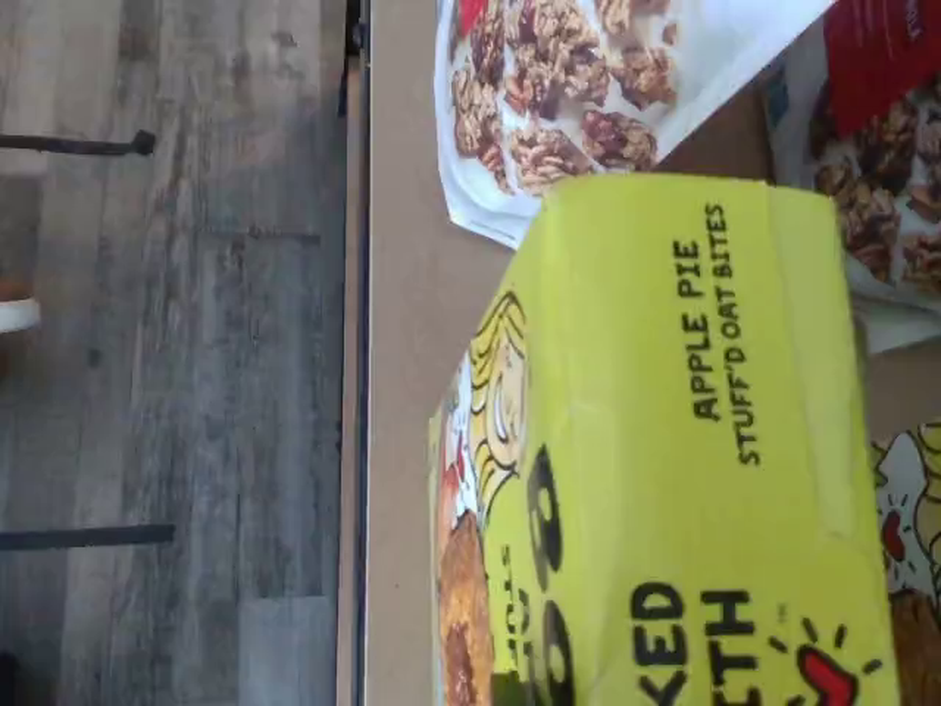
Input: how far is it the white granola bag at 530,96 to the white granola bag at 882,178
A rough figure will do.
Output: around 11 cm
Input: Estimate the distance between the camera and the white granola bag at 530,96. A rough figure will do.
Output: around 24 cm
